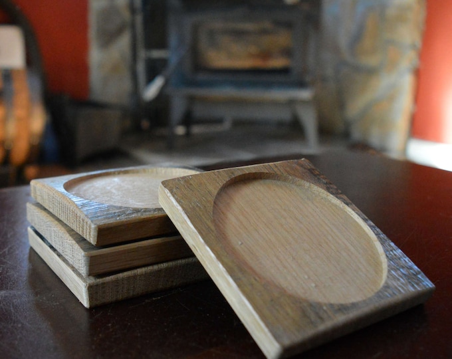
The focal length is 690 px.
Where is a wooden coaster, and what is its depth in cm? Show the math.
Position in the image: (290, 253)
Edges: (163, 183), (404, 309)
Apparent size = √((404 - 163)² + (309 - 183)²) = 272 px
Actual size ≈ 11.7 cm
Distance from the camera = focal length · actual size / apparent size = 690 · 11.7 / 272 = 29.7 cm
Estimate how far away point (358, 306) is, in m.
0.280
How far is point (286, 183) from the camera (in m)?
0.342
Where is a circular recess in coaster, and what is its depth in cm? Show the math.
Position in the image: (298, 238)
Edges: (216, 195), (383, 282)
Apparent size = √((383 - 216)² + (282 - 195)²) = 188 px
Actual size ≈ 8.4 cm
Distance from the camera = focal length · actual size / apparent size = 690 · 8.4 / 188 = 30.8 cm
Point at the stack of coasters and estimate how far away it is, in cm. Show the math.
Position in the image: (110, 233)
Edges: (28, 204), (206, 274)
Apparent size = √((206 - 28)² + (274 - 204)²) = 191 px
Actual size ≈ 8.9 cm
Distance from the camera = focal length · actual size / apparent size = 690 · 8.9 / 191 = 32.2 cm
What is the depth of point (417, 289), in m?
0.300
